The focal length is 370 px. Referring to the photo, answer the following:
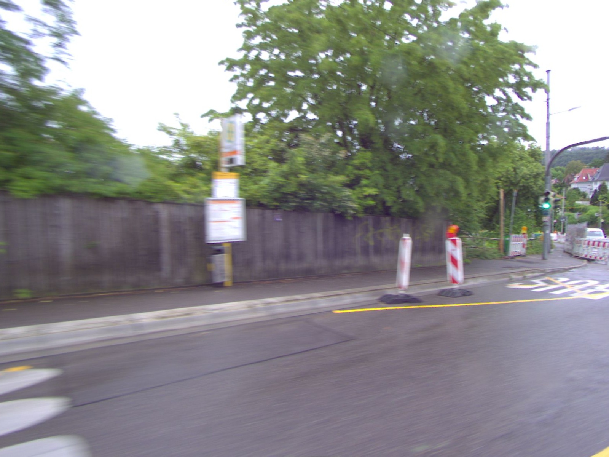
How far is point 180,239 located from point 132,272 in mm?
1066

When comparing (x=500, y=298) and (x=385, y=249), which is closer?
(x=500, y=298)

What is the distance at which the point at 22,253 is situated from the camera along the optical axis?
6253 mm

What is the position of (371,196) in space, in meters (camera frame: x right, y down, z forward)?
(2.02, -0.94, 11.24)

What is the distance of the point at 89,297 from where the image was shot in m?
6.63

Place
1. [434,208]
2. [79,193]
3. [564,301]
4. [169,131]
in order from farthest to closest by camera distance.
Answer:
[434,208] → [169,131] → [564,301] → [79,193]

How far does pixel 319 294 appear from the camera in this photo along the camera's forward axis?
23.1 feet

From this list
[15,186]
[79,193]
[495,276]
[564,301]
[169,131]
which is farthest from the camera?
[495,276]

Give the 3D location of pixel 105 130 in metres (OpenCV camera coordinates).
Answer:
(-4.03, -1.90, 7.81)

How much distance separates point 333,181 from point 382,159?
271cm

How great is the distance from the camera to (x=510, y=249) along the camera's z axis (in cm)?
1800

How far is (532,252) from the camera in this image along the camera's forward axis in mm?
18864

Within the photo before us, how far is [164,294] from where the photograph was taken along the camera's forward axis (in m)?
7.53

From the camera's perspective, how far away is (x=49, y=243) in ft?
21.2

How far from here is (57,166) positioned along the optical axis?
6.24 meters

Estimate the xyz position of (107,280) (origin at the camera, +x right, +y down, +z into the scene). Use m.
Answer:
(-3.59, 0.92, 7.01)

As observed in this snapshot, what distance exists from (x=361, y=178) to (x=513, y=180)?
1722 cm

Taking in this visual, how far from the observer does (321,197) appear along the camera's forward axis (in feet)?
34.4

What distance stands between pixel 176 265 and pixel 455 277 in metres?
6.14

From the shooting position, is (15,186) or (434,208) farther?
(434,208)

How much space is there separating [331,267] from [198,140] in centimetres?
478

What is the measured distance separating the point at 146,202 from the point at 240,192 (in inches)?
77.3

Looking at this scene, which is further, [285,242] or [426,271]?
[426,271]
